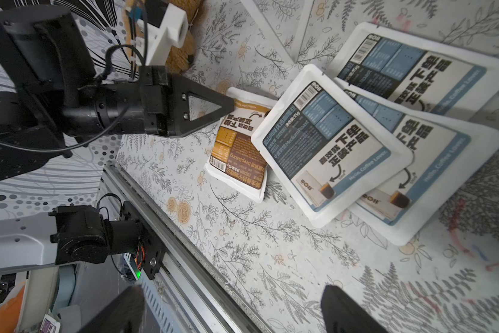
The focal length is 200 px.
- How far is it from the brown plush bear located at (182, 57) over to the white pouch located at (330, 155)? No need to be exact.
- ~33 cm
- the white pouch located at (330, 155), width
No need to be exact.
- ~12 cm
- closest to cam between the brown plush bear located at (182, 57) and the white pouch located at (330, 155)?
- the white pouch
